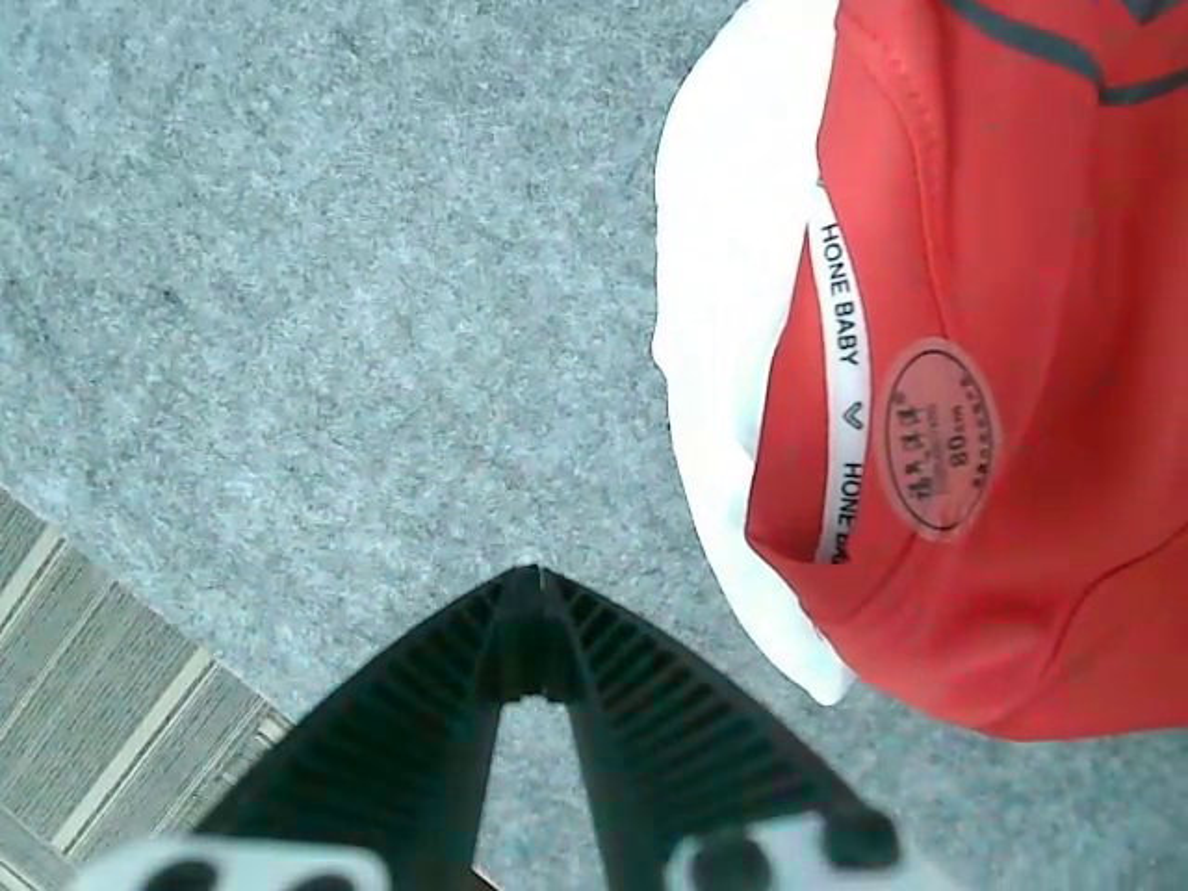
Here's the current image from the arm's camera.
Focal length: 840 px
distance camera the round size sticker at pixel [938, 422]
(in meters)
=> about 0.152 m
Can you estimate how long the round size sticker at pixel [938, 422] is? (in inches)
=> about 1.4 in
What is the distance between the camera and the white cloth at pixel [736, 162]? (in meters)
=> about 0.178 m
